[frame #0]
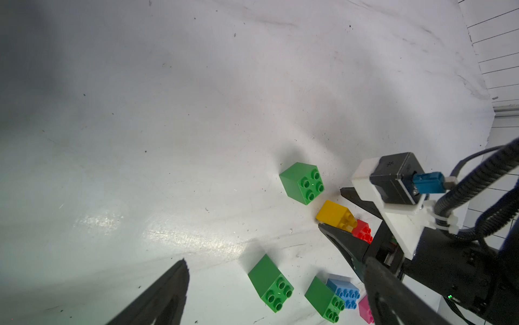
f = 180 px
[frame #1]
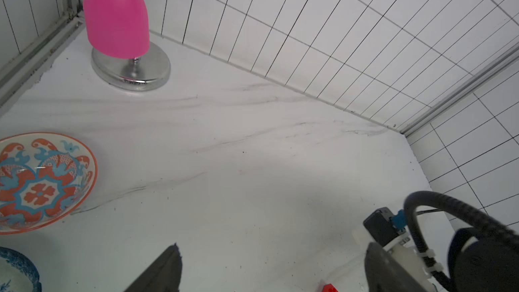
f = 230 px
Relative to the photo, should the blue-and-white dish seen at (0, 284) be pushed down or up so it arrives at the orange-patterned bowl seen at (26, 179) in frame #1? Up
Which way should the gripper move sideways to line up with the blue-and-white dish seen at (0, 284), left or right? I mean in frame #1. Left
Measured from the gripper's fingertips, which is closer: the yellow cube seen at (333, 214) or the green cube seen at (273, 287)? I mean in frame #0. The green cube
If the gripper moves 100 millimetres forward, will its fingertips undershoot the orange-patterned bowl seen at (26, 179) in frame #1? Yes
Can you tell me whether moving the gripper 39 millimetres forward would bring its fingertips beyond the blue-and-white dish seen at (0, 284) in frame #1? No
